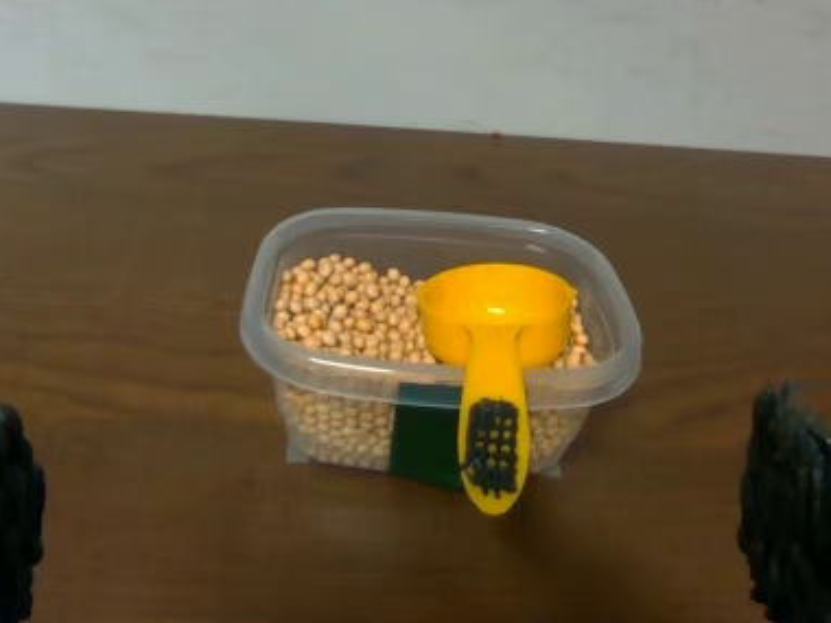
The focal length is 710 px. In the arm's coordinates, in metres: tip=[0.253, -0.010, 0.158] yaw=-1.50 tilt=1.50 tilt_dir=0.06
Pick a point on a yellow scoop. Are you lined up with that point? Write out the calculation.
Yellow scoop: at (477, 291)
Spot straight below the gripper: below the picture
Offset right in the picture ≈ 0.050 m
Offset up in the picture ≈ 0.202 m
Picture right, in the arm's axes = (cos(yaw), sin(yaw)) = (cos(-1.50), sin(-1.50)) = (0.071, -0.997)
Picture up, in the arm's axes = (-sin(yaw), cos(yaw)) = (0.997, 0.071)
Move = offset right × picture right + offset up × picture up = 0.050 × (0.071, -0.997) + 0.202 × (0.997, 0.071) = (0.205, -0.036) m
New position = tip + move = (0.253, -0.010) + (0.205, -0.036) = (0.458, -0.046) m
Length of the move = √(0.205² + (-0.036)²) = 0.208 m
Lined up (within 0.02 m)? 0.208 ≥ 0.02, so no
